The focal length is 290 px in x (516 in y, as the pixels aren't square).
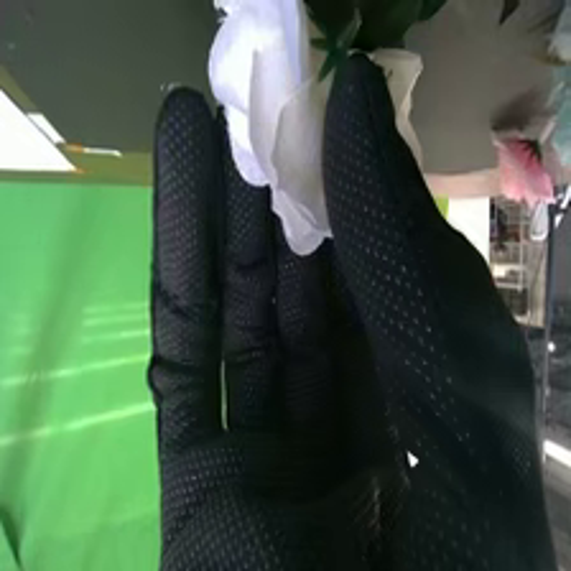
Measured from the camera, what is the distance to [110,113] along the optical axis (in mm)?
174

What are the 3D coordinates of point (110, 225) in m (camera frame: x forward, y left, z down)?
(1.051, 0.652, -0.120)

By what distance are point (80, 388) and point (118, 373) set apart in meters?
0.125

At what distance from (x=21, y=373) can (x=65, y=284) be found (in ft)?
0.696

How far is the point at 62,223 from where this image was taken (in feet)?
3.258

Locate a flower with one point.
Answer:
(256, 115)

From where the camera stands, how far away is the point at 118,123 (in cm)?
18.6

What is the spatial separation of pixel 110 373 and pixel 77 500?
0.284m

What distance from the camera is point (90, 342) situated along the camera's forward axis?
1047 millimetres

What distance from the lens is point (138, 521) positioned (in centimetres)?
113.7

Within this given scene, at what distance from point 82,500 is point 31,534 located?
149 mm

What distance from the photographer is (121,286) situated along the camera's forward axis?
1.076m

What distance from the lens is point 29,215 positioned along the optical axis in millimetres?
963

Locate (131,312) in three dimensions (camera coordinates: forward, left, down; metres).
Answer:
(1.099, 0.602, 0.062)

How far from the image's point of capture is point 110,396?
42.65 inches
